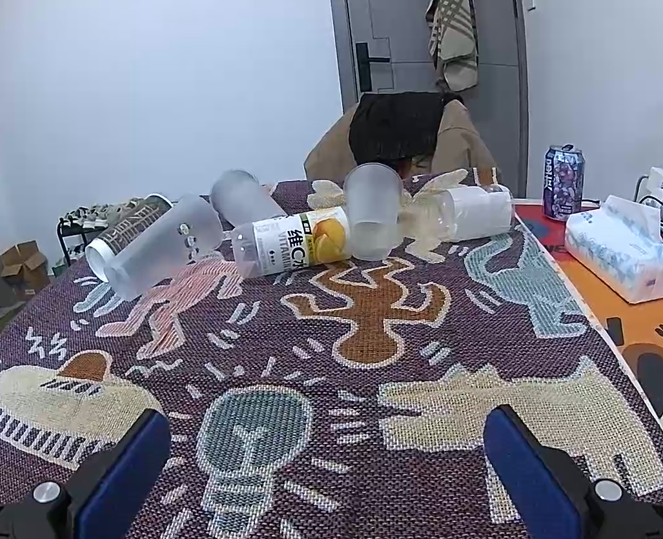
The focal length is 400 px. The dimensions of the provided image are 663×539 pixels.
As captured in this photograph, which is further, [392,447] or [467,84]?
[467,84]

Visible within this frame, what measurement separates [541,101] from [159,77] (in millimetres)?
1823

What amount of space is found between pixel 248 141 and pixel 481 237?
1.59 meters

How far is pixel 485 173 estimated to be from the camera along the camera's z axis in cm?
62.2

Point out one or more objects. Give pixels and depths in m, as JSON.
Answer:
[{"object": "patterned cloth", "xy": [390, 498], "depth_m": 0.193}, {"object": "dark printed cup", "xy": [126, 231], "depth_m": 0.491}, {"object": "vitamin bottle", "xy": [294, 243], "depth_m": 0.425}, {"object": "frosted cup", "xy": [164, 255], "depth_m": 0.460}]

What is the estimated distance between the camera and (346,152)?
1.16 meters

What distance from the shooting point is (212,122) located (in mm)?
1806

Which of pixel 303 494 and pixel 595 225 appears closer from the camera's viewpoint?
pixel 303 494

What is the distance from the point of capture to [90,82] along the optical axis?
1.70 metres

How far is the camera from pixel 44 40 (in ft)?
5.11

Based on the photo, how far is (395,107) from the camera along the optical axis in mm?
1062

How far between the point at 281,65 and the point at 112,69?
92.4cm

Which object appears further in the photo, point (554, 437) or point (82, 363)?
point (82, 363)

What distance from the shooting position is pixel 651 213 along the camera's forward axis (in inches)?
12.08

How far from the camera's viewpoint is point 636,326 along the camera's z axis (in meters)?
0.30

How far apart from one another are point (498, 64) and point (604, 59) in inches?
28.21

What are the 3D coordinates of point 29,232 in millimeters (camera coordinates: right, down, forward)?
(-2063, -294, 2132)

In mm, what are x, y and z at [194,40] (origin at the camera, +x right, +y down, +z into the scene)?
(-655, -1123, 1616)
